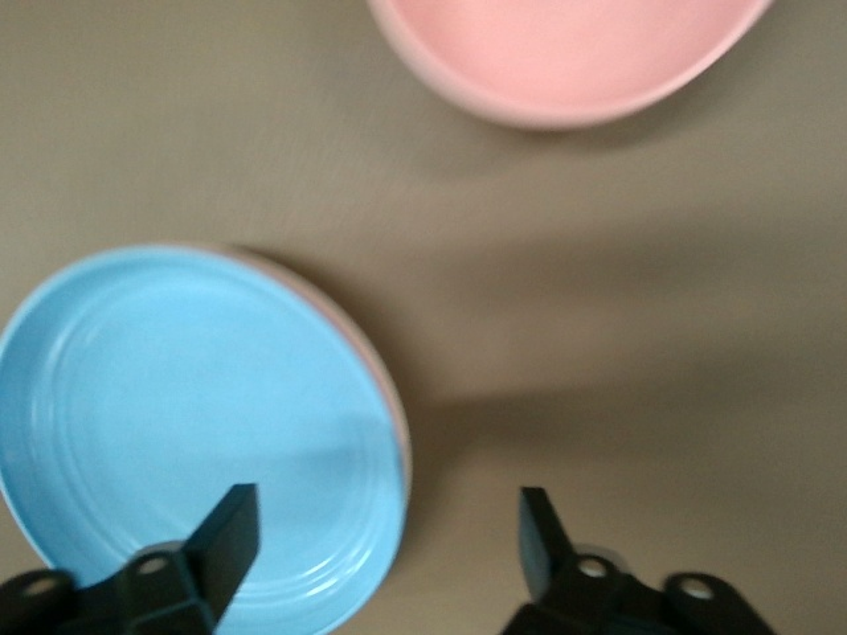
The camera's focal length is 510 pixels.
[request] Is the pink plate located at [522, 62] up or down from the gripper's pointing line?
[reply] up
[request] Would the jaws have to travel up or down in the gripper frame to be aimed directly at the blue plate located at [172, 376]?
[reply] up
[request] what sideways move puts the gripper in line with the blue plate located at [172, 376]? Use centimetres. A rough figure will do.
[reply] left: 11 cm
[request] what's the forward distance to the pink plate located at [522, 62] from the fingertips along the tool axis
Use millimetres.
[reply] 53 mm
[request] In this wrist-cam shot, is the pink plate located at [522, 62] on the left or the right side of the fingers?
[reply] right
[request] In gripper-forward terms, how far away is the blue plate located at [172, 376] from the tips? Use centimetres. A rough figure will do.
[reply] 9 cm
